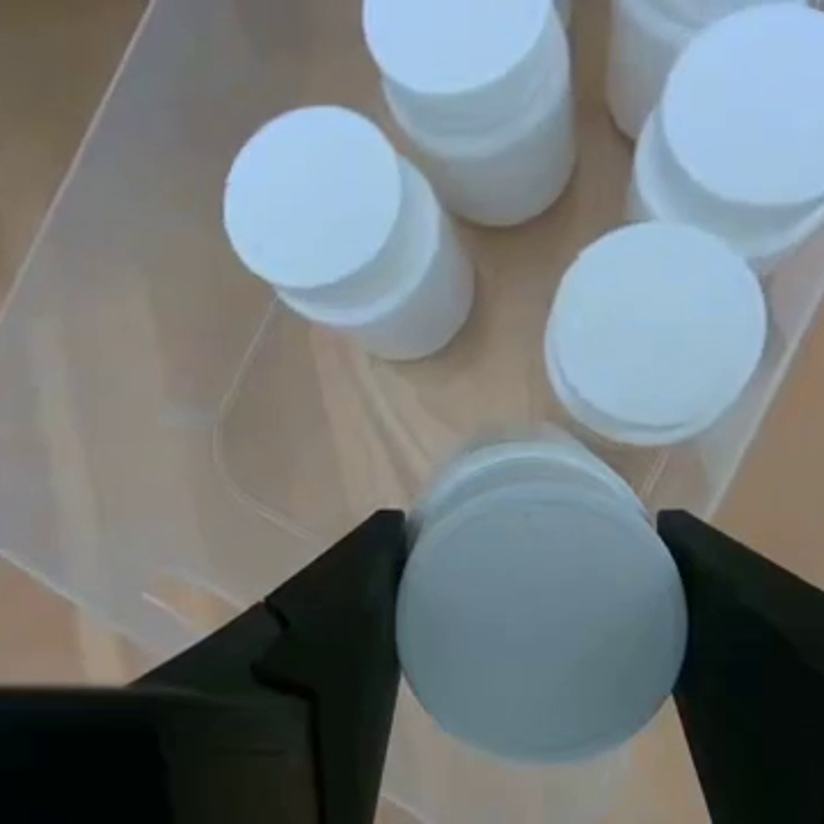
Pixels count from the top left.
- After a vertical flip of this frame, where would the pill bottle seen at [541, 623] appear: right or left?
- right
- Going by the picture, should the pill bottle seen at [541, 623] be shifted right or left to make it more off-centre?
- right
